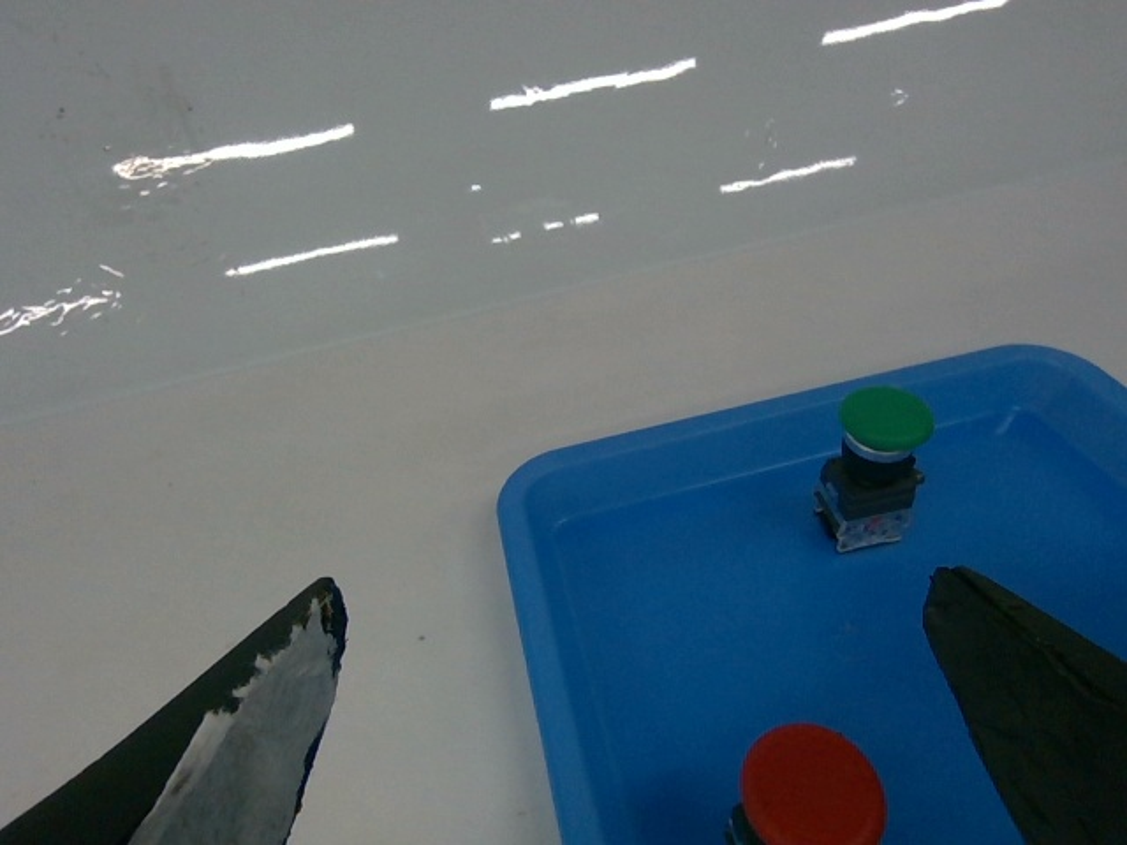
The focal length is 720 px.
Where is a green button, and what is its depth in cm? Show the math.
Location: (883, 418)
Opposite edges: (840, 419), (932, 419)
Size in the image = 932 − 840 = 92 px
Physical size ≈ 3.7 cm
Distance from the camera = focal length × physical size / size in the image = 720 × 3.7 / 92 = 29.0 cm
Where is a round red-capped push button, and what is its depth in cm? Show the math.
Location: (812, 791)
Opposite edges: (742, 784), (879, 784)
Size in the image = 879 − 742 = 137 px
Physical size ≈ 3.6 cm
Distance from the camera = focal length × physical size / size in the image = 720 × 3.6 / 137 = 18.9 cm
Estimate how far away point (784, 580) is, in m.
0.33
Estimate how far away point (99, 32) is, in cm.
42.9
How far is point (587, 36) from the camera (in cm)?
48.6
